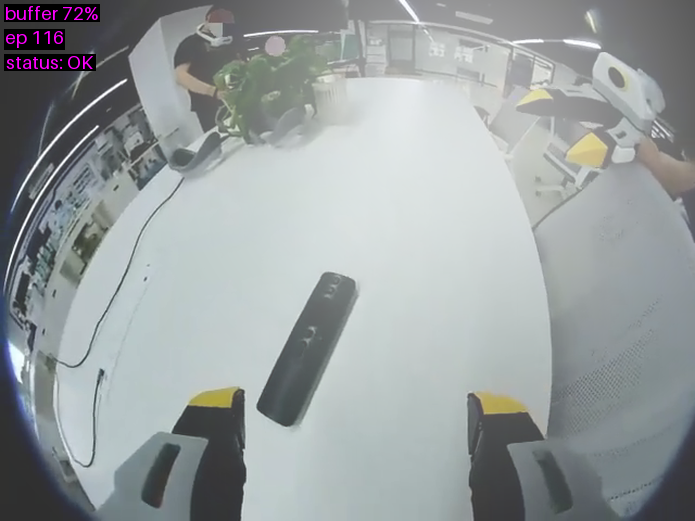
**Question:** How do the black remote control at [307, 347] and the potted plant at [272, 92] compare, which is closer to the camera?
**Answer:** the black remote control

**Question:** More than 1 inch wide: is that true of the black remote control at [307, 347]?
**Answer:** yes

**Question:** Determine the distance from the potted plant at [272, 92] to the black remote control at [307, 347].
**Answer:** 22.5 inches

